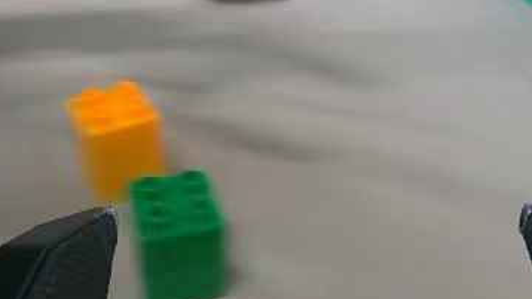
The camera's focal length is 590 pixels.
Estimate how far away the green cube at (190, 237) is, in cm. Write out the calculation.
Physical span ≈ 2.8 cm
Endpoints: (138, 245), (225, 233)
Span in pixels = √((225 − 138)² + (245 − 233)²) = 88 px
Distance from the camera = focal length × physical span ÷ span in pixels = 590 × 2.8 ÷ 88 = 18.8 cm
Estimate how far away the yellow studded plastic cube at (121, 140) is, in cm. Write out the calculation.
Physical span ≈ 3.2 cm
Endpoints: (81, 152), (161, 129)
Span in pixels = √((161 − 81)² + (152 − 129)²) = 83 px
Distance from the camera = focal length × physical span ÷ span in pixels = 590 × 3.2 ÷ 83 = 22.7 cm
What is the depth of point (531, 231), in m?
0.099
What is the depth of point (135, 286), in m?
0.214
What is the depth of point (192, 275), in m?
0.200
